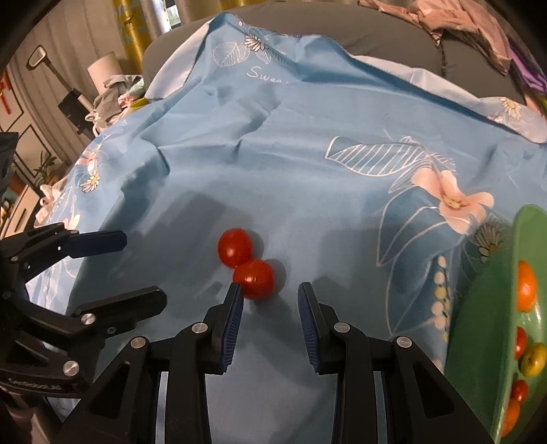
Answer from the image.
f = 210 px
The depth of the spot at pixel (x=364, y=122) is 0.227 m.
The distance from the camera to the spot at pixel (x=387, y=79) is 0.280 m.
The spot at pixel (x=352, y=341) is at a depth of 0.069 m.
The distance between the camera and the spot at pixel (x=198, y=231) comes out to 0.176 m.
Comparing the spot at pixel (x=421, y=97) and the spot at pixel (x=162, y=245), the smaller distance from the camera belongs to the spot at pixel (x=162, y=245).
